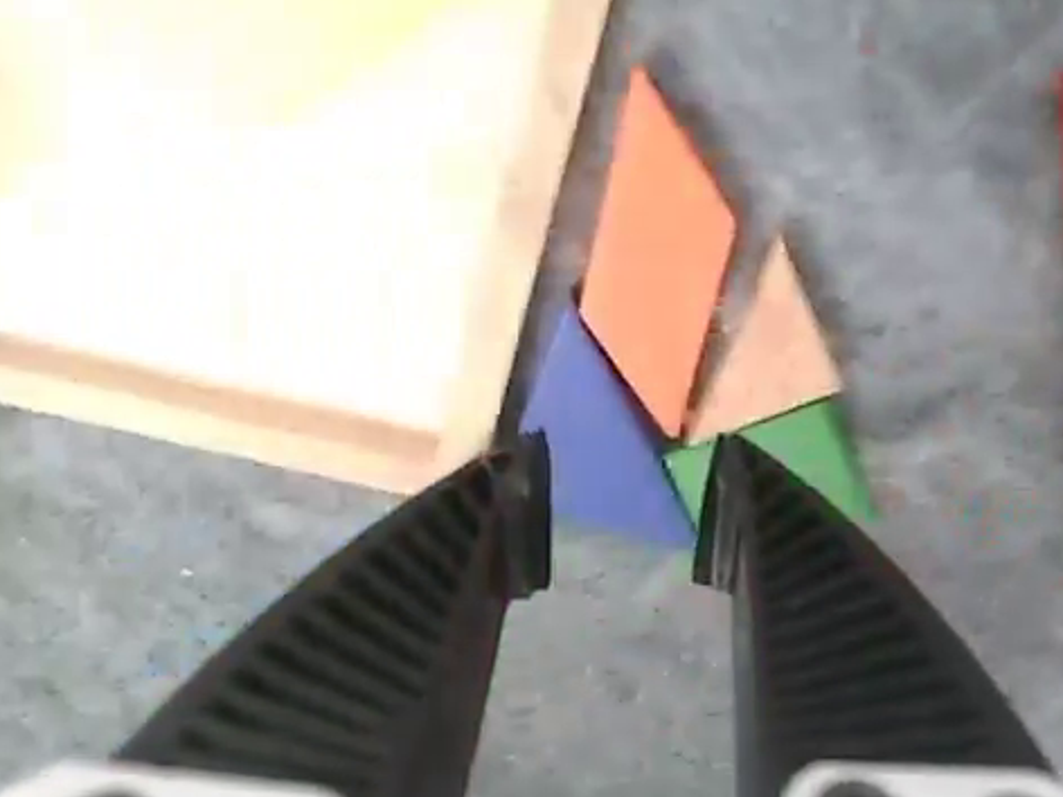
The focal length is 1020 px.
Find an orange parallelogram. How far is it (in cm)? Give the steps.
Position in the image: (658, 251)
Endpoints: (595, 238), (729, 269)
Apparent span = √((729 - 595)² + (269 - 238)²) = 138 px
True span ≈ 2.6 cm
Depth = focal length × true span / apparent span = 1020 × 2.6 / 138 = 19.2 cm
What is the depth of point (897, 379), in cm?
21.1
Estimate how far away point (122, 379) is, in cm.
21.0
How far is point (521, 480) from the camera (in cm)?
11.2
